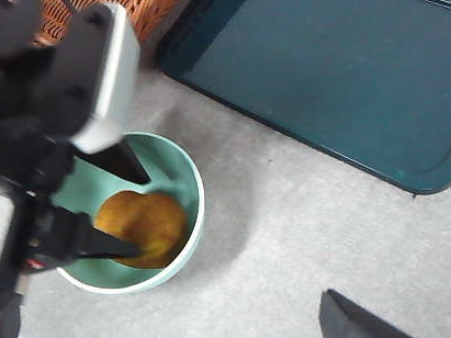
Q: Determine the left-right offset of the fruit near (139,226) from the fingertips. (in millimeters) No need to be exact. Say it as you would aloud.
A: twenty-two millimetres to the left
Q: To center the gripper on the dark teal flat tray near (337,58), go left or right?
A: right
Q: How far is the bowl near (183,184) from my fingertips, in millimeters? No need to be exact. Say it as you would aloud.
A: two hundred forty-nine millimetres
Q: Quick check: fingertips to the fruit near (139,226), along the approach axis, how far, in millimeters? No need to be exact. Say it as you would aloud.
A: two hundred seven millimetres
